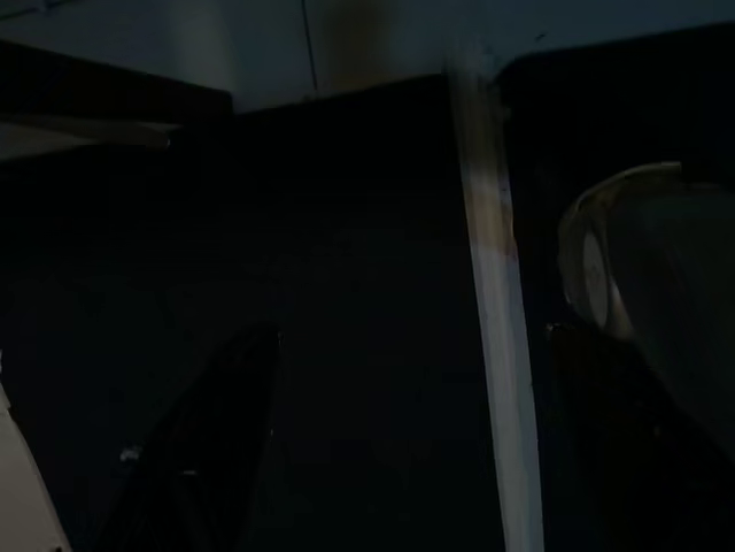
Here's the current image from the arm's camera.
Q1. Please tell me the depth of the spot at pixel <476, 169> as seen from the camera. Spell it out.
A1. sixty-one centimetres

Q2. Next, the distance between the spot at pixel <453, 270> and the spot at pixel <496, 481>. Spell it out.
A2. thirty-six centimetres

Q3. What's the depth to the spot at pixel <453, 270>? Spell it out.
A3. sixty-six centimetres

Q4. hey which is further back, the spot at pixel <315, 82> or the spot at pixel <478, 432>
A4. the spot at pixel <478, 432>

